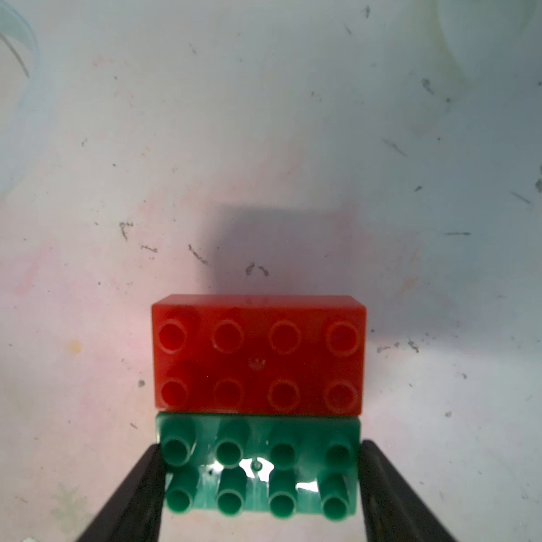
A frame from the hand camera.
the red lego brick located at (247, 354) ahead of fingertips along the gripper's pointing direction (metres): 0.005
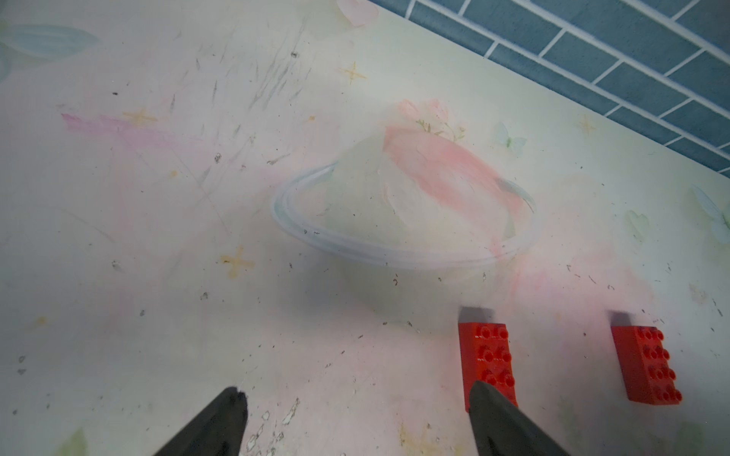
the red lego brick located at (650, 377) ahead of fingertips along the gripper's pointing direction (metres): 0.091
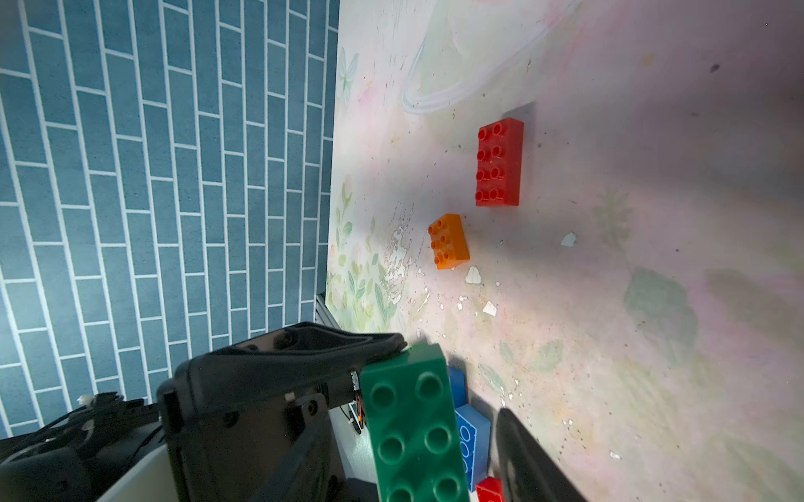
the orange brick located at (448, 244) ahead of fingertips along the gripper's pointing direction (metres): 0.206
